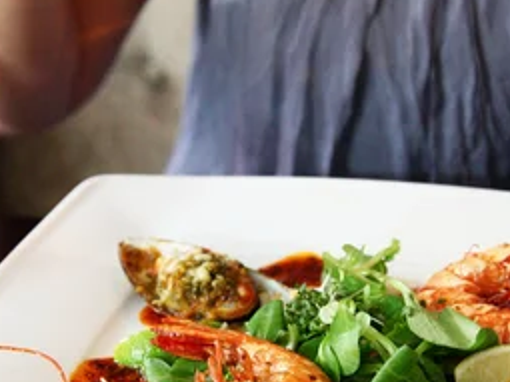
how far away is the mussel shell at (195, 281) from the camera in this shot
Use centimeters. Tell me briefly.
79 cm, roughly.
